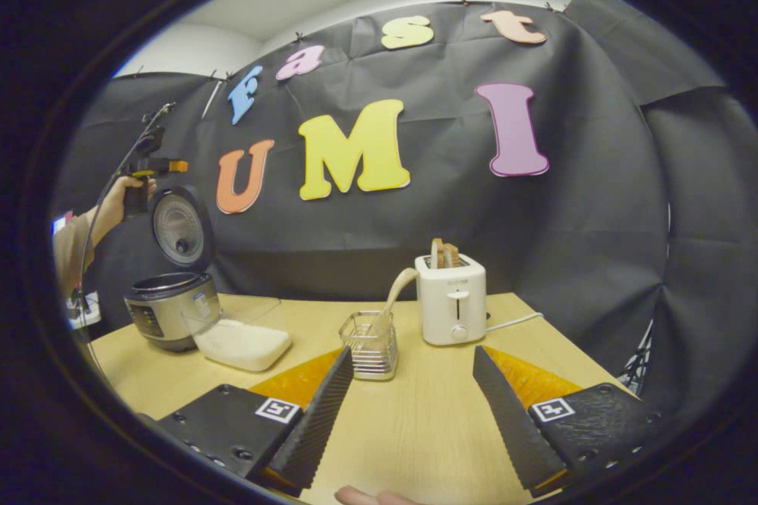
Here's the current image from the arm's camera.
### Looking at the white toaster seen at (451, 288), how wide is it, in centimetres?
About 12.0 cm.

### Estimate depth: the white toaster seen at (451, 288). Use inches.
About 16.3 in.

